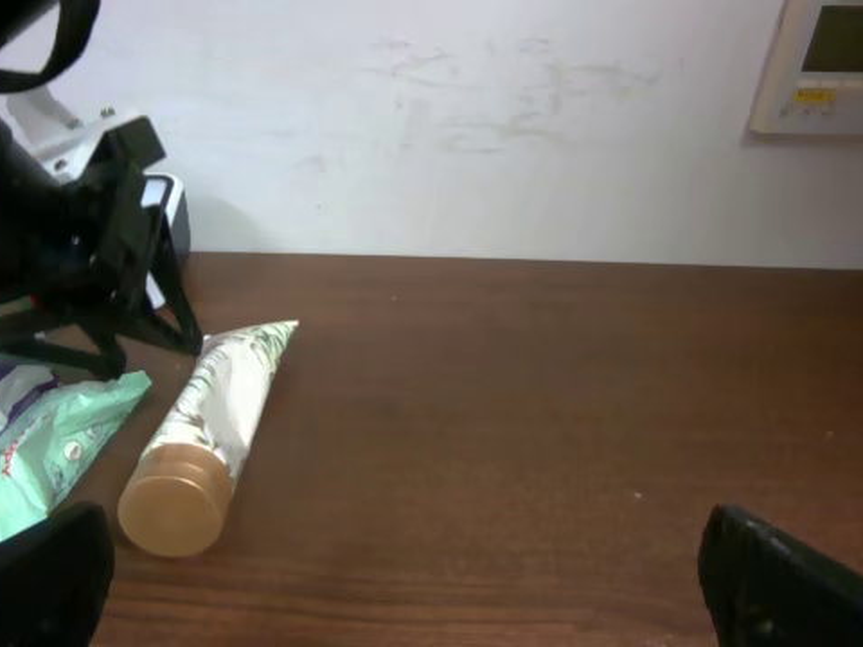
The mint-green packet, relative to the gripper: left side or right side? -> left
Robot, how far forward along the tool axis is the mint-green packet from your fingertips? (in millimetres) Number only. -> 151
